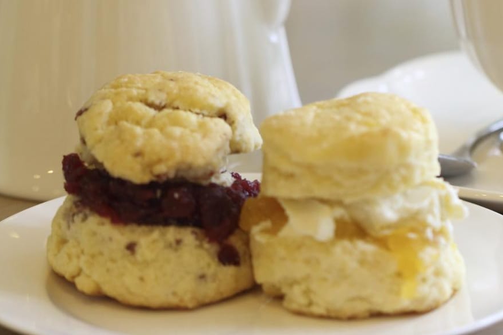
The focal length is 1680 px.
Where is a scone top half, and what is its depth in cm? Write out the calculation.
Location: (165, 126)
Edges: (79, 129), (252, 122)
Apparent size = sqrt((252 - 79)**2 + (129 - 122)**2) = 173 px
Actual size ~ 4.9 cm
Distance from the camera = focal length * actual size / apparent size = 1680 * 4.9 / 173 = 47.6 cm
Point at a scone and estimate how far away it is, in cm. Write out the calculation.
Location: (156, 193)
Edges: (136, 304), (179, 73)
Apparent size = sqrt((179 - 136)**2 + (304 - 73)**2) = 235 px
Actual size ~ 6.6 cm
Distance from the camera = focal length * actual size / apparent size = 1680 * 6.6 / 235 = 47.2 cm
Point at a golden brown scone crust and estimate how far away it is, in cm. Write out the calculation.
Location: (353, 276)
Edges: (254, 270), (461, 281)
Apparent size = sqrt((461 - 254)**2 + (281 - 270)**2) = 207 px
Actual size ~ 5.7 cm
Distance from the camera = focal length * actual size / apparent size = 1680 * 5.7 / 207 = 46.3 cm
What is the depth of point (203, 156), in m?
0.464
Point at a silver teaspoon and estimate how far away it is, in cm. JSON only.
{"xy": [467, 149], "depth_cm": 59.0}
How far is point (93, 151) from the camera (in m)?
0.470
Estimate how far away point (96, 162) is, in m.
0.477
